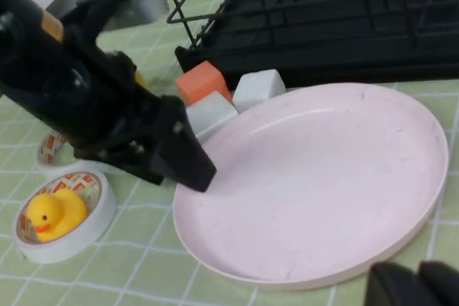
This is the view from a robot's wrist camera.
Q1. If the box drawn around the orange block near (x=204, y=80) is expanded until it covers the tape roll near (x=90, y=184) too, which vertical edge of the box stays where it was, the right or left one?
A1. Right

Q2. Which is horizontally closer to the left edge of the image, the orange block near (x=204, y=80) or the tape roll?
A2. The tape roll

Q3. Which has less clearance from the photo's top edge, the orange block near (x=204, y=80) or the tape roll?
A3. The orange block

